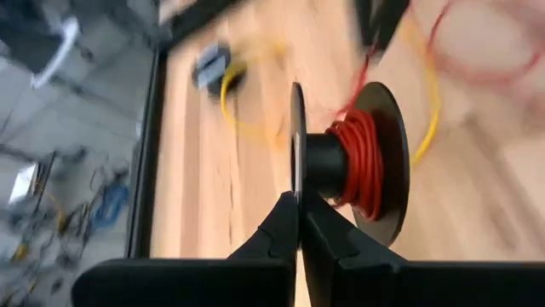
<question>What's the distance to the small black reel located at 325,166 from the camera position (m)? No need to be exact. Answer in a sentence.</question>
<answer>The small black reel located at 325,166 lies at roughly 0.11 m from the camera.</answer>
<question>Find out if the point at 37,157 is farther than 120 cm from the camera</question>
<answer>yes</answer>
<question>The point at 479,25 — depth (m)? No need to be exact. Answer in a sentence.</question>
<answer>The z-distance from the camera to the point at 479,25 is 0.23 m.</answer>
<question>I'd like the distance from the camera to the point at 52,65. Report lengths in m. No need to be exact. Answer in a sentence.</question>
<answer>The point at 52,65 sits 1.33 m from the camera.</answer>
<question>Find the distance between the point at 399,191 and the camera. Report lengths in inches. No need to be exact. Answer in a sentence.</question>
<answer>From the viewpoint of this photo, the point at 399,191 is 4 in away.</answer>
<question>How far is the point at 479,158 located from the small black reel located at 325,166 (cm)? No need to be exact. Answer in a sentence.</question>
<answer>The actual distance between the point at 479,158 and the small black reel located at 325,166 is close to 15 cm.</answer>
